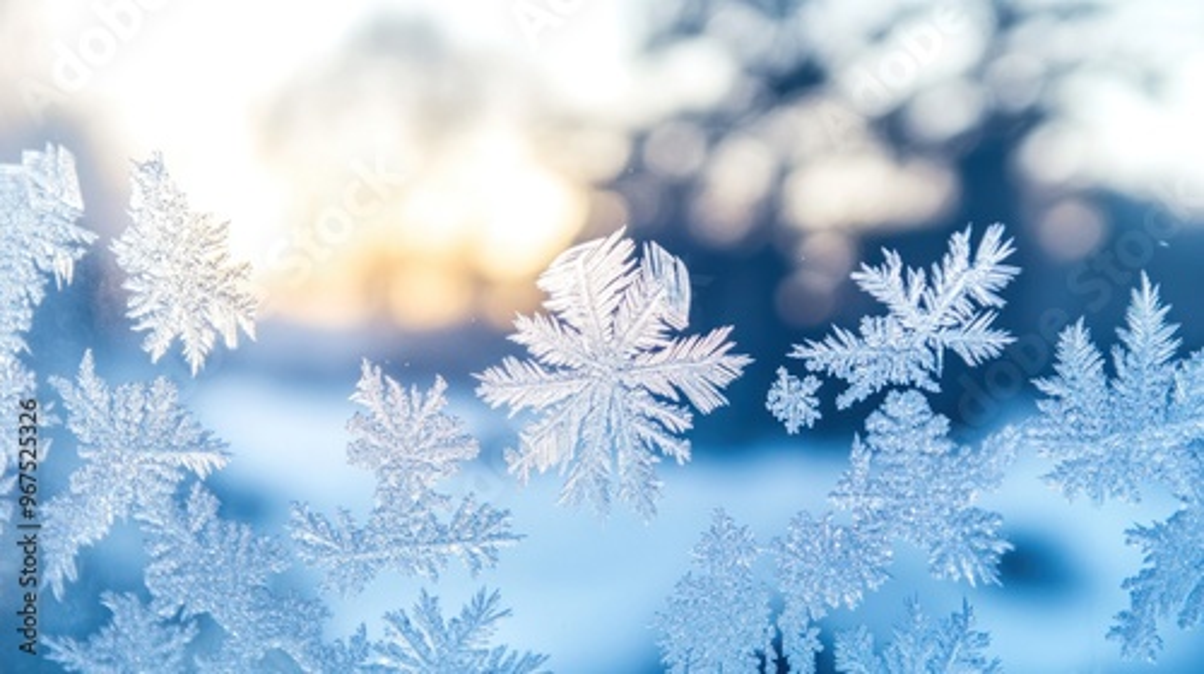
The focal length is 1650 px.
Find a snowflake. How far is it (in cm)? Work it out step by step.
Position in the image: (610, 374)
Opposite edges: (581, 501), (648, 244)
Apparent size = √((648 − 581)² + (501 − 244)²) = 266 px
Actual size ≈ 2.4 cm
Distance = focal length × actual size ÷ apparent size = 1650 × 2.4 ÷ 266 = 14.9 cm
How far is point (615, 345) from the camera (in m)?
0.148
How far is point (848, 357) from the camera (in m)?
0.149
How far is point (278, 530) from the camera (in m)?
0.152
